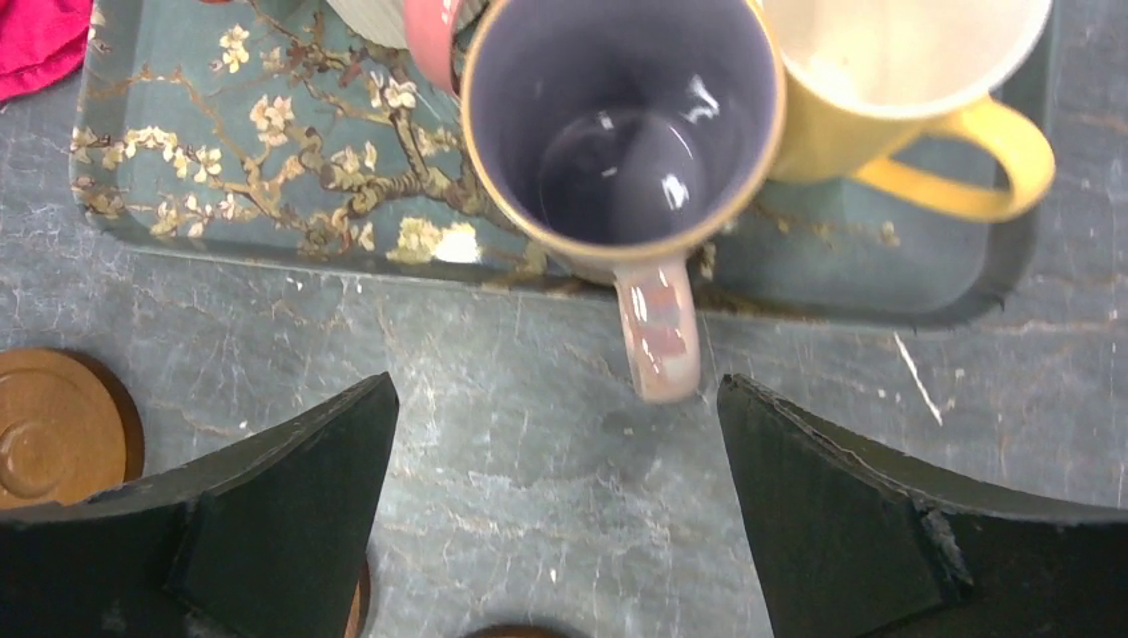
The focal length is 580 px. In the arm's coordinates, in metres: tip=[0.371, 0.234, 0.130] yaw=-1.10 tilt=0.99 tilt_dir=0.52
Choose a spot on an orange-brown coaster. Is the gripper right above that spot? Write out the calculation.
Orange-brown coaster: at (72, 441)
Where the gripper would land: (579, 381)
Offset right in the picture ≈ -0.252 m
Offset up in the picture ≈ -0.031 m
Picture right, in the arm's axes = (cos(yaw), sin(yaw)) = (cos(-1.10), sin(-1.10)) = (0.454, -0.891)
Picture up, in the arm's axes = (-sin(yaw), cos(yaw)) = (0.891, 0.454)
Move = offset right × picture right + offset up × picture up = -0.252 × (0.454, -0.891) + (-0.031) × (0.891, 0.454) = (-0.142, 0.210) m
New position = tip + move = (0.371, 0.234) + (-0.142, 0.210) = (0.229, 0.444) m
Distance to move = √((-0.142)² + 0.210²) = 0.254 m
Lined up (within 0.02 m)? 0.254 ≥ 0.02, so no
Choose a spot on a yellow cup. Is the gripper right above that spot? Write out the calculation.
Yellow cup: at (898, 63)
Where the gripper would land: (579, 381)
Offset right in the picture ≈ 0.126 m
Offset up in the picture ≈ 0.121 m
Picture right, in the arm's axes = (cos(yaw), sin(yaw)) = (cos(-1.10), sin(-1.10)) = (0.454, -0.891)
Picture up, in the arm's axes = (-sin(yaw), cos(yaw)) = (0.891, 0.454)
Move = offset right × picture right + offset up × picture up = 0.126 × (0.454, -0.891) + 0.121 × (0.891, 0.454) = (0.165, -0.057) m
New position = tip + move = (0.371, 0.234) + (0.165, -0.057) = (0.536, 0.177) m
Distance to move = √(0.165² + (-0.057)²) = 0.175 m
Lined up (within 0.02 m)? 0.175 ≥ 0.02, so no
